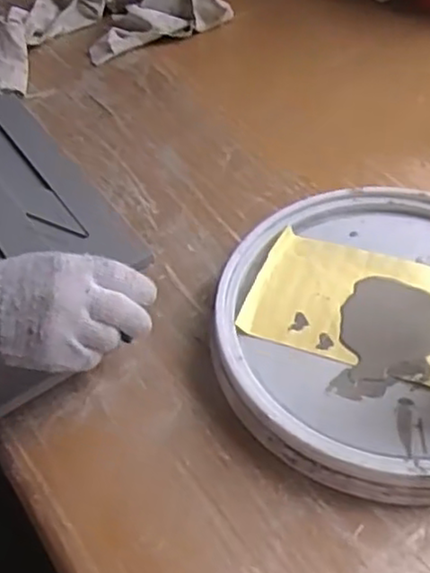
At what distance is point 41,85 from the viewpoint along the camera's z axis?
0.91 meters

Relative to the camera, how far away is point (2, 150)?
797 mm

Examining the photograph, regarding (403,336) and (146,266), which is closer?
(403,336)

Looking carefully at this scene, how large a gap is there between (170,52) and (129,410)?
1.877 ft

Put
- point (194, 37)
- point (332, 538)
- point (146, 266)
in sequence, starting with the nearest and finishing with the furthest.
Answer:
point (332, 538), point (146, 266), point (194, 37)

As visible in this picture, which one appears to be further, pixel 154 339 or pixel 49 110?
pixel 49 110

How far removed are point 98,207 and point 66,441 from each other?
0.27 meters

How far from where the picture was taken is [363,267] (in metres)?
0.65

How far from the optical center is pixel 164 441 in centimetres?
56.5

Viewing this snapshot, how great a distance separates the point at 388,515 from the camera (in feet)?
1.70

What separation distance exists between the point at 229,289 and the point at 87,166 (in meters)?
0.27

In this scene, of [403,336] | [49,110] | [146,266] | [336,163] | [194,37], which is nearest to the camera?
[403,336]

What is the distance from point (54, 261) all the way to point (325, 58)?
59.6cm

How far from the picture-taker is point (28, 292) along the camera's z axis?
0.50 metres

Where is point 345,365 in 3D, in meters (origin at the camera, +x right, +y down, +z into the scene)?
(0.106, 0.064, 0.581)

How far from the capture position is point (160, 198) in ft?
2.48

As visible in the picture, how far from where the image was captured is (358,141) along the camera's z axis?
0.81 metres

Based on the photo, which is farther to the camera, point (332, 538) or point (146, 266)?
point (146, 266)

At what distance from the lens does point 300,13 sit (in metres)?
1.02

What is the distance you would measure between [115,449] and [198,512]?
0.09 metres

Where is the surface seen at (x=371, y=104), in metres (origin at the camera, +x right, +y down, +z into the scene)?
(0.192, -0.224, 0.867)

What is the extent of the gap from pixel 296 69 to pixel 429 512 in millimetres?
617

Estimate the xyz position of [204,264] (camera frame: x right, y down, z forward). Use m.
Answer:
(-0.011, -0.022, 0.690)
